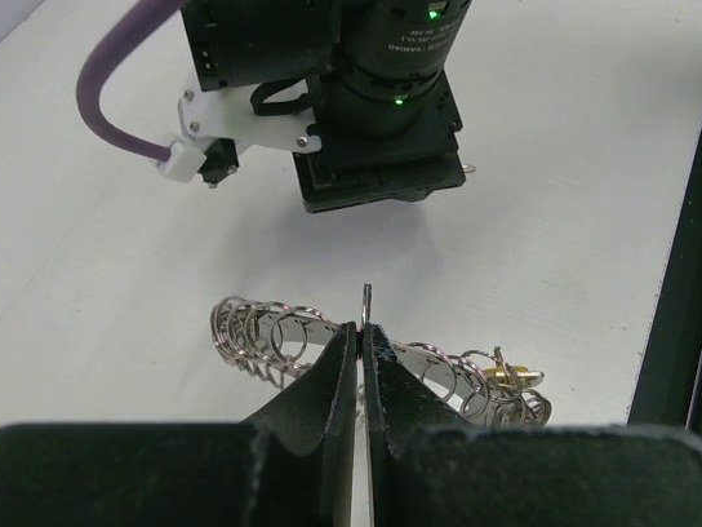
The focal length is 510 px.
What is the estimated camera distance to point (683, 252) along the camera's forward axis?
35.0 cm

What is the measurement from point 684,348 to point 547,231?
11.8 centimetres

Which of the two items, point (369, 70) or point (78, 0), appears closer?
point (369, 70)

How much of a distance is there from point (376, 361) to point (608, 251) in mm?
305

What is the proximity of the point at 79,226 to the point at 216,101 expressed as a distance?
0.244 metres

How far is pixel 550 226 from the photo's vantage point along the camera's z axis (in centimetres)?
37.1

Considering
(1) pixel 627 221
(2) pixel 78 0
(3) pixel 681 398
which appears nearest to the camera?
(3) pixel 681 398

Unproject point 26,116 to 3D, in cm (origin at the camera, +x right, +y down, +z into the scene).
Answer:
(-32.2, -14.5, 51.2)

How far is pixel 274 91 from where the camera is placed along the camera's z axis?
0.254m

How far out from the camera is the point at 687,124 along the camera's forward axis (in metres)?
0.398

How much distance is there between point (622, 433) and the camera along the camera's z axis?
33mm

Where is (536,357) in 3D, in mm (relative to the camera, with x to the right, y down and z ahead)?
(122, 61, 327)

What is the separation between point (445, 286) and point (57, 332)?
0.966 feet

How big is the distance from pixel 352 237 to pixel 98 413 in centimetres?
22.0

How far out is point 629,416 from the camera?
303mm

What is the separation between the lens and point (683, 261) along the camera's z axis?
34.7 centimetres

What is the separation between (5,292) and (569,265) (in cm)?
43.8

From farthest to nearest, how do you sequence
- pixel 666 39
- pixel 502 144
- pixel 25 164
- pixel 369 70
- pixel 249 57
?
pixel 25 164 > pixel 666 39 > pixel 502 144 > pixel 369 70 > pixel 249 57

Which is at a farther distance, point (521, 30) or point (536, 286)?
point (521, 30)

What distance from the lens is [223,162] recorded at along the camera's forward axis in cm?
27.9

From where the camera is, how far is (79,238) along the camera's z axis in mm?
428

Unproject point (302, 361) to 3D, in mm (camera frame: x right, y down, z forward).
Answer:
(-33, 67, 348)

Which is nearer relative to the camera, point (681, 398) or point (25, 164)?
point (681, 398)
